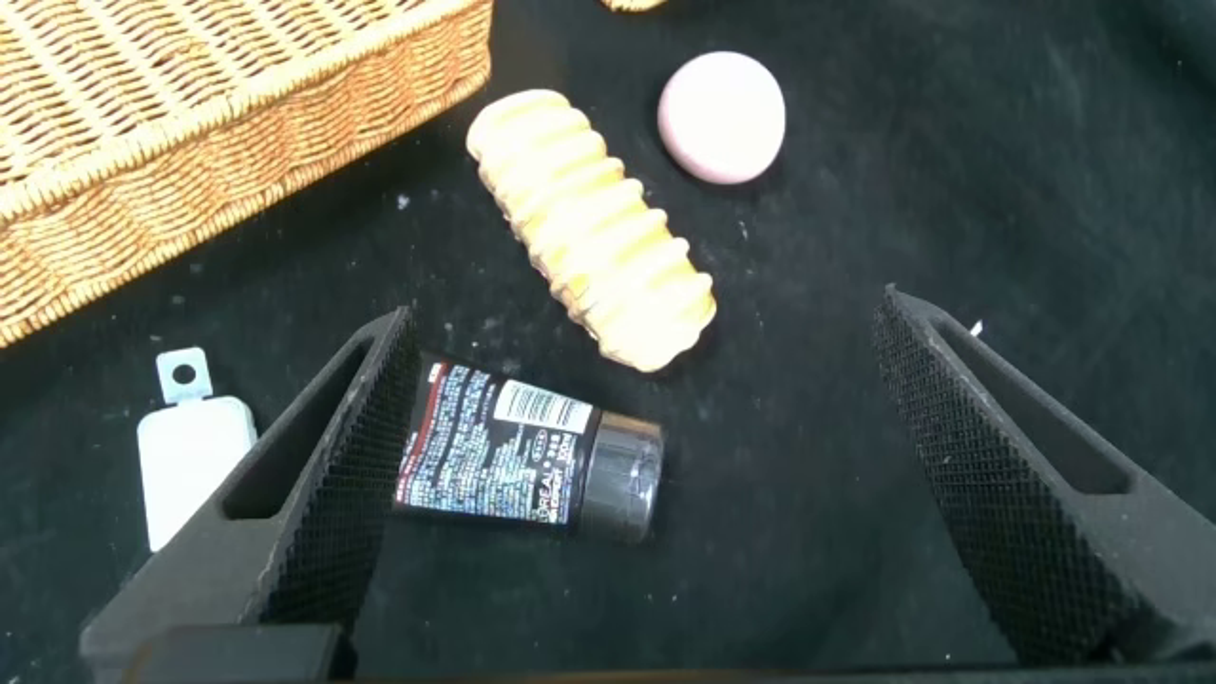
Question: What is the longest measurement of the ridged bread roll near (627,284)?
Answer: about 0.142 m

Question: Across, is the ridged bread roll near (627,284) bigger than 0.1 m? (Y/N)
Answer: N

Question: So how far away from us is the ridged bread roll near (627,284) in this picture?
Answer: about 0.265 m

